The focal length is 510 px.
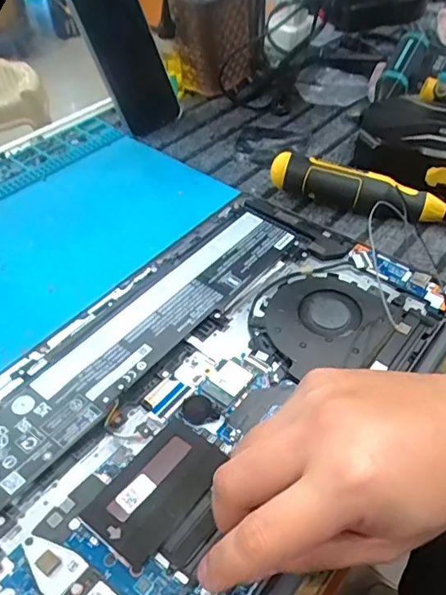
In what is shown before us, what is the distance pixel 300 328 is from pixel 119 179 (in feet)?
0.884

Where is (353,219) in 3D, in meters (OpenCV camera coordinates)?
(0.123, -0.073, 0.476)

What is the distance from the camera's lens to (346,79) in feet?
2.160

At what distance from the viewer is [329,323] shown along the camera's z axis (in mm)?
372

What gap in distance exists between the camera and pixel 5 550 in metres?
0.277

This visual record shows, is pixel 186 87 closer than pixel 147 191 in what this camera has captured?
No

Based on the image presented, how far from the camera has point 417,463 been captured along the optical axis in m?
0.204

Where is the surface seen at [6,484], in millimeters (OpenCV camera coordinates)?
(-121, 106, 295)

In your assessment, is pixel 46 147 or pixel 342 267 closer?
pixel 342 267

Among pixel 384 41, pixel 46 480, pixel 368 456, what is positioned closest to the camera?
pixel 368 456

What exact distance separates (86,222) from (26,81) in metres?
1.160

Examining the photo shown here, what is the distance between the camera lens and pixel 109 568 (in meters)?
0.265

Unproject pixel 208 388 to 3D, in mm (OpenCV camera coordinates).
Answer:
(-9, 60, 336)

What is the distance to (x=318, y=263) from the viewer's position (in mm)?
421

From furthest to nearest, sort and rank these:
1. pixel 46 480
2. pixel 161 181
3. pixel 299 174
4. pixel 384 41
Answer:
pixel 384 41 → pixel 161 181 → pixel 299 174 → pixel 46 480

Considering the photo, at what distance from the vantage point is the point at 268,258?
422mm

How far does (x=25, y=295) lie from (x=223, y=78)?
38.8cm

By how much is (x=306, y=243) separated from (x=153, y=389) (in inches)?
7.23

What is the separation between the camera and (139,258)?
0.443 m

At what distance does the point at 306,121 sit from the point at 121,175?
0.748 ft

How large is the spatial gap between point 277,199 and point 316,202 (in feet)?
0.134

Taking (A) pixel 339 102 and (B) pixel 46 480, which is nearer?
(B) pixel 46 480

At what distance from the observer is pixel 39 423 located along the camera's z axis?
0.320 m
